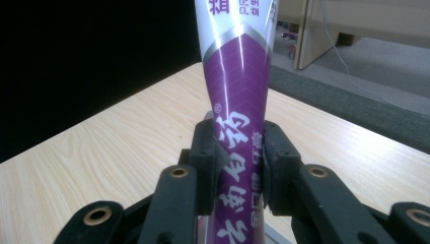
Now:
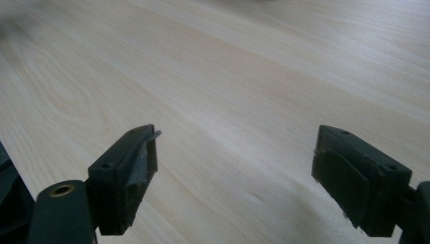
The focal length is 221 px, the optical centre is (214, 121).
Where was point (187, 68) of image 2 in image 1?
out of view
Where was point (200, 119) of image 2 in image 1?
out of view
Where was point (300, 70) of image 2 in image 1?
out of view
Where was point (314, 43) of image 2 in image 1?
out of view
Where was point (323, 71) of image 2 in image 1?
out of view
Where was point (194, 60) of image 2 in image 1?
out of view
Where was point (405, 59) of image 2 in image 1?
out of view
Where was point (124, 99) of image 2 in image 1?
out of view
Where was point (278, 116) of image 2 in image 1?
out of view
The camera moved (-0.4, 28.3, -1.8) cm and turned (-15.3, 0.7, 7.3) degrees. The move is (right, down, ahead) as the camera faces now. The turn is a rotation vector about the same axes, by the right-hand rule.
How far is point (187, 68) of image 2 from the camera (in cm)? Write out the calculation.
Same point in image 1: out of view, so can't triangulate
Depth ≈ 19.2 cm
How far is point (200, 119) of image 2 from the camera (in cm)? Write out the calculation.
Same point in image 1: out of view, so can't triangulate
Depth ≈ 16.3 cm
